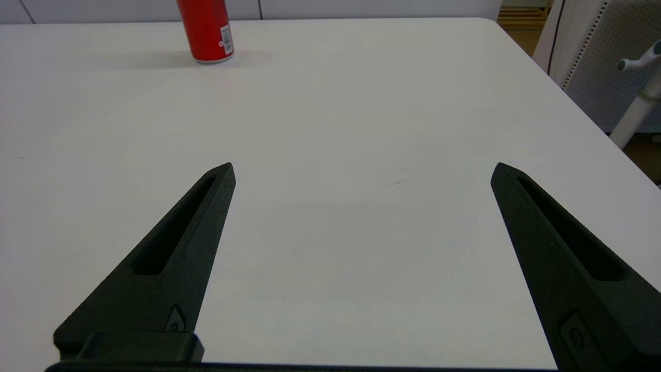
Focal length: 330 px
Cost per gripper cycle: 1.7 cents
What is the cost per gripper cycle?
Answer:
1.7 cents
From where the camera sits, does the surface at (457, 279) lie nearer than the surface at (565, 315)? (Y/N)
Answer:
N
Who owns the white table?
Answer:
Can't tell from the photo.
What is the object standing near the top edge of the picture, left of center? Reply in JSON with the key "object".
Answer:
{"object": "red can"}
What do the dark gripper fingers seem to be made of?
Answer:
They seem to be made of black plastic.
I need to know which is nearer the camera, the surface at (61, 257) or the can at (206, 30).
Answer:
the surface at (61, 257)
